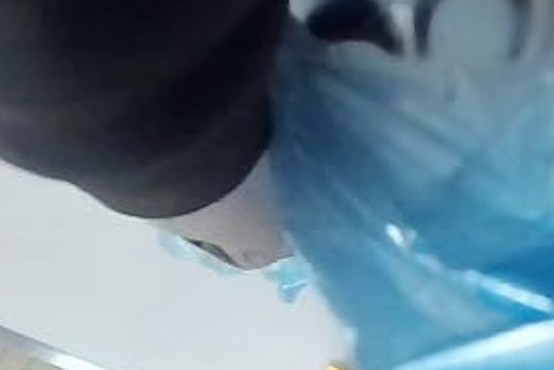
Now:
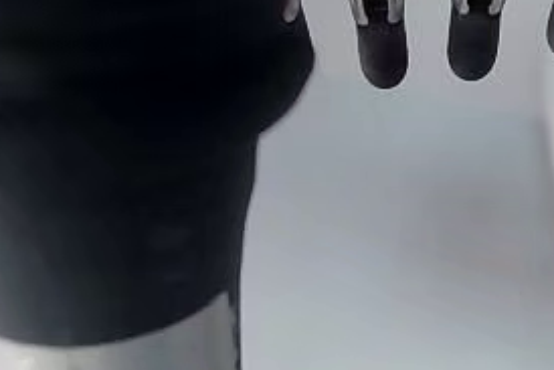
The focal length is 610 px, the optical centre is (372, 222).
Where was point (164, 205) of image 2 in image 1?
on the gripper
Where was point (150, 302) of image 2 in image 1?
on the gripper
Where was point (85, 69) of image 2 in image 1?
on the gripper
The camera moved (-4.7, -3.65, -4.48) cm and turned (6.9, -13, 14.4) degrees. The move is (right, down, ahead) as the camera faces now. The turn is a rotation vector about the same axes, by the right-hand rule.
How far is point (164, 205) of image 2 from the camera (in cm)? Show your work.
In image 1: it moves with the camera, so can't triangulate
Estimated depth ≈ 5.4 cm
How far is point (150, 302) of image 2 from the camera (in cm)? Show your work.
In image 1: it moves with the camera, so can't triangulate
Estimated depth ≈ 6.0 cm
